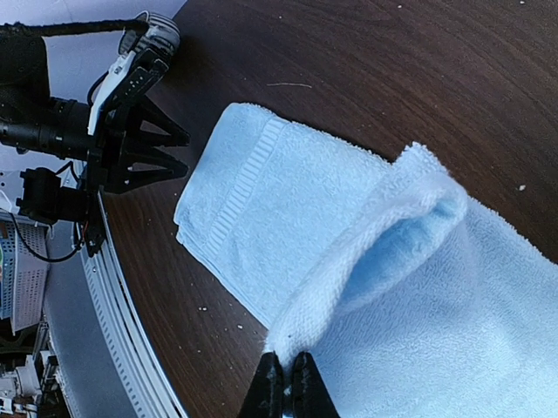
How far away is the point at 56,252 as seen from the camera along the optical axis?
0.598 m

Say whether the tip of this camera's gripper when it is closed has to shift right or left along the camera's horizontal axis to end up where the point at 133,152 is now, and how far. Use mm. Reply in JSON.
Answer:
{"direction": "left", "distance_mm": 135}

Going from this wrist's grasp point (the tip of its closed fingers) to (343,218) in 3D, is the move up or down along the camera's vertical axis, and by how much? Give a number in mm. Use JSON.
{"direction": "up", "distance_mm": 46}

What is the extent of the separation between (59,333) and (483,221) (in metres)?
0.851

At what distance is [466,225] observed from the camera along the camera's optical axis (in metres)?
0.159

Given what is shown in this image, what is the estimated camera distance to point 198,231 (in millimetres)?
306

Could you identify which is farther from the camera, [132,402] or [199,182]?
[132,402]

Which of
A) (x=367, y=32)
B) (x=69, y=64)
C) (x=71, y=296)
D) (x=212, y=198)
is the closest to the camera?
(x=367, y=32)

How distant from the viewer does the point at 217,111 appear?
0.330 m

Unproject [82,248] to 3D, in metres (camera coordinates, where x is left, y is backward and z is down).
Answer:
(0.399, -0.490, 0.082)

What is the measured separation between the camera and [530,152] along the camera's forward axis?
0.520 ft

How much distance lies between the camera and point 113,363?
38.4cm

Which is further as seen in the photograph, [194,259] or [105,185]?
[194,259]

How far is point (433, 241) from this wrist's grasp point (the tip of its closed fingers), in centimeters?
11.2

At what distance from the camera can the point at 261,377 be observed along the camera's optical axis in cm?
7.4

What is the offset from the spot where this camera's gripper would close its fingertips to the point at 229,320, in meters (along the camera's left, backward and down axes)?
(0.055, -0.183, 0.057)

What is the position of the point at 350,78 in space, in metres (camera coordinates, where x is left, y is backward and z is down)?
(-0.060, -0.245, -0.116)

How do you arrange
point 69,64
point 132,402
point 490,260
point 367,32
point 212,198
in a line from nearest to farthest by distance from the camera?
point 490,260 < point 367,32 < point 212,198 < point 132,402 < point 69,64

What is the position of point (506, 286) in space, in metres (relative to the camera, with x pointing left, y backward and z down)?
(-0.134, -0.139, 0.047)

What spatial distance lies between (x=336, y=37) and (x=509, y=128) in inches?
7.26

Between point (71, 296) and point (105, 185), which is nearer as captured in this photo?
point (105, 185)

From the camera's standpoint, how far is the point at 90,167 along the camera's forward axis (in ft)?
0.728

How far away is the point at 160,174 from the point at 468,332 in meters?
0.296

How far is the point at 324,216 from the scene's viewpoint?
233 millimetres

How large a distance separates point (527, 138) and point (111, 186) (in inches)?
14.13

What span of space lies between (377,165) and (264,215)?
0.108m

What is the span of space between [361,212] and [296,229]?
0.061 m
